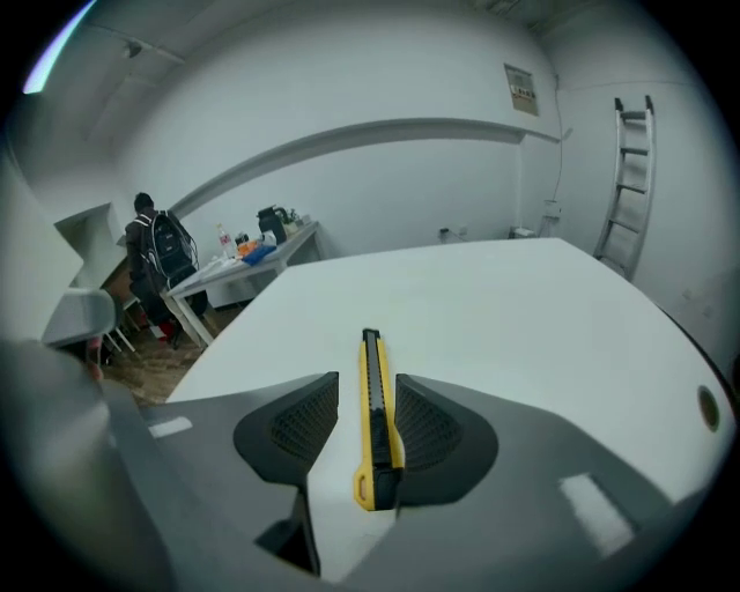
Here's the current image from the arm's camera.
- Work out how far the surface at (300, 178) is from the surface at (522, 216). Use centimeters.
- The distance is about 245 cm.
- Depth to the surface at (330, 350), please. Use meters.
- The surface at (330, 350) sits about 0.21 m away.
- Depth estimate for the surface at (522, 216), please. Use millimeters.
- It's roughly 1579 mm from the lens.
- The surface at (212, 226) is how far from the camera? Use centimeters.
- 155 cm or so.
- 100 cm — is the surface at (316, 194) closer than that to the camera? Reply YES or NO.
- NO
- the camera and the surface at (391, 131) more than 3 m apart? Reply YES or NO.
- NO
